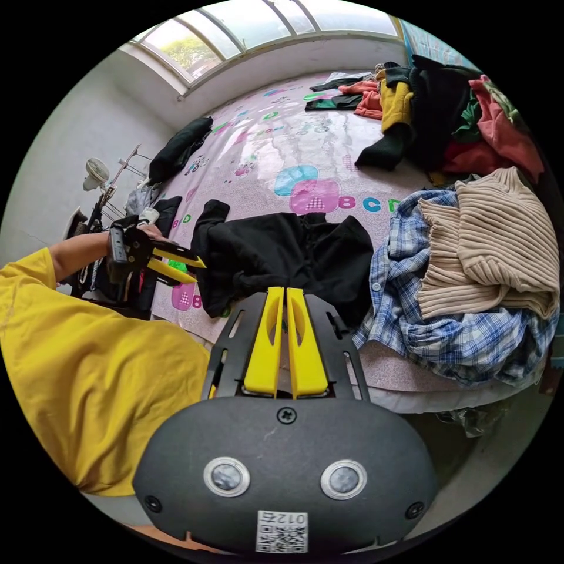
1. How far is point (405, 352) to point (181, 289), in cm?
Best guess: 61.9 centimetres.
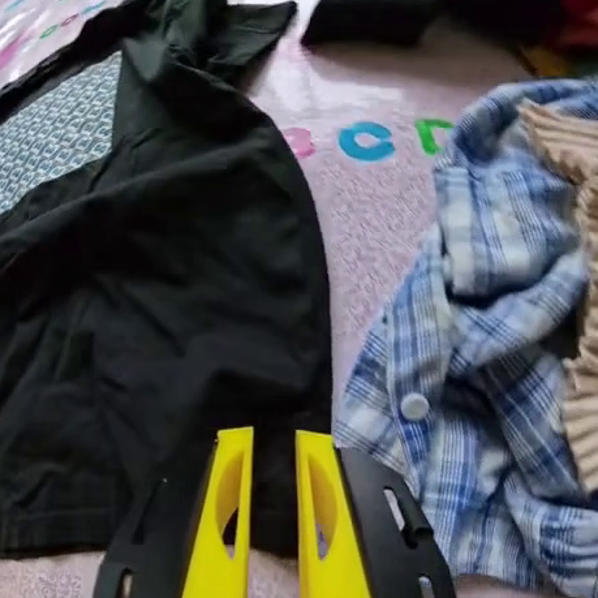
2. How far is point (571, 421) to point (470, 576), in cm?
Best guess: 11.4 centimetres.
